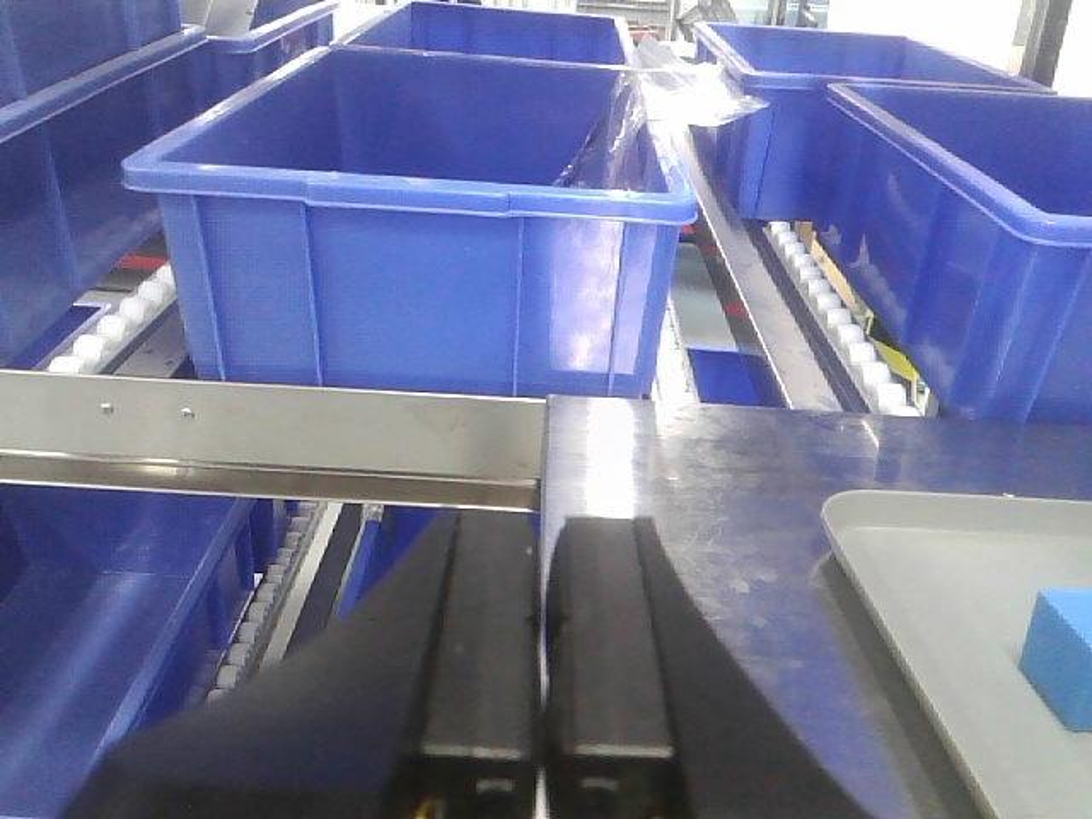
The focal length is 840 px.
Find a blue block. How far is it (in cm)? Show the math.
Position in the image: (1065, 657)
Endpoints: (1055, 587), (1055, 715)
Span in the image = 715 - 587 = 128 px
True span ≈ 4.4 cm
Distance = focal length × true span / span in the image = 840 × 4.4 / 128 = 28.9 cm
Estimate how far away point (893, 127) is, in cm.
71.1
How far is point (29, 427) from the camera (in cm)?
59.4
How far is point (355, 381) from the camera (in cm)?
58.4
